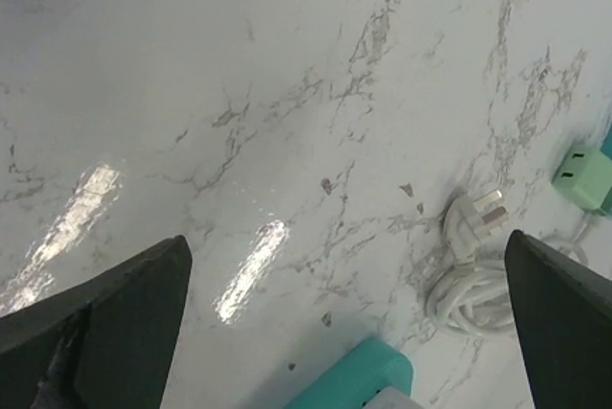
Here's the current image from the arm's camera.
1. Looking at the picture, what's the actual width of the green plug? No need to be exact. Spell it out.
forty-three millimetres
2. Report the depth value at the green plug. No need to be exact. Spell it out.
four hundred twenty-six millimetres
